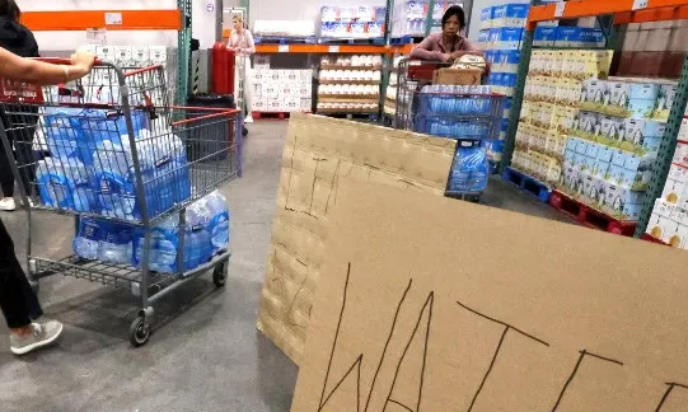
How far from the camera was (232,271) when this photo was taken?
3.28 metres

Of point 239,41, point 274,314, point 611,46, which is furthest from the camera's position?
point 239,41

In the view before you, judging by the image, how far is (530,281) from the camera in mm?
1127

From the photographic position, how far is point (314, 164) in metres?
2.15

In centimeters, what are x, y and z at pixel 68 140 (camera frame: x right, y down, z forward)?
(-131, -31, 232)

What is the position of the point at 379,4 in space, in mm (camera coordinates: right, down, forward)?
(635, -3855, 10196)

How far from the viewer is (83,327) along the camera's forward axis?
2486mm

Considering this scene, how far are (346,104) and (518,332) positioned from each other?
8686 mm

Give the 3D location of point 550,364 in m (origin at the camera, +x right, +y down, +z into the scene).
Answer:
(0.42, 0.33, 1.09)

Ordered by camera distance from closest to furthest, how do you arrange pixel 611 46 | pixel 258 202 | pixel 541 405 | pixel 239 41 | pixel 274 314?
pixel 541 405 → pixel 274 314 → pixel 258 202 → pixel 611 46 → pixel 239 41

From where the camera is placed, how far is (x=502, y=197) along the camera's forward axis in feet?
18.0

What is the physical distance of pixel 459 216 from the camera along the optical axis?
1220 millimetres

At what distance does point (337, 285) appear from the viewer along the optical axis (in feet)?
4.68

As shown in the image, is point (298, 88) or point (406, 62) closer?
point (406, 62)

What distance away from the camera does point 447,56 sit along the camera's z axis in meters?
5.12

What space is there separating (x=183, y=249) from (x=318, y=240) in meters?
0.93

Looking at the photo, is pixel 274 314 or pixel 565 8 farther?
pixel 565 8

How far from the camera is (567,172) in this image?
4989 mm

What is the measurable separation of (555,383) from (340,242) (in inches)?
24.3

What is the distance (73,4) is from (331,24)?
428 centimetres

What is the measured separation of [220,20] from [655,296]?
858cm

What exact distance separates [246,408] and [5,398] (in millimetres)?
1000

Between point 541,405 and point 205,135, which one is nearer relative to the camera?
point 541,405
